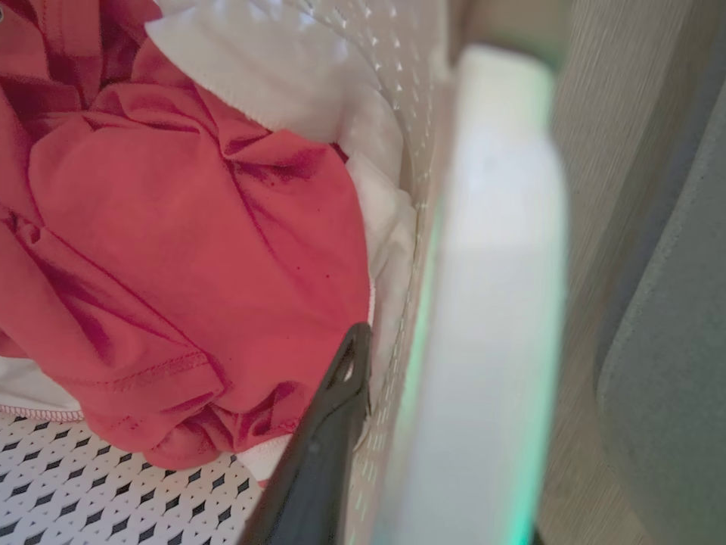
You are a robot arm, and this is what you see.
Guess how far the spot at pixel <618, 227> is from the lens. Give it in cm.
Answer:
It's roughly 29.9 centimeters from the lens.
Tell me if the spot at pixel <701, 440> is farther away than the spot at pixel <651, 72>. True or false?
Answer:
False.
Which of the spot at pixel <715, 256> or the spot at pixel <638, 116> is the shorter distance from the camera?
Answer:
The spot at pixel <715, 256> is nearer the lens.
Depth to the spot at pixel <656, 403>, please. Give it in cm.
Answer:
It's 18.0 centimeters away.
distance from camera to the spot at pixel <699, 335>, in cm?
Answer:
I'd say 16.7 centimeters.
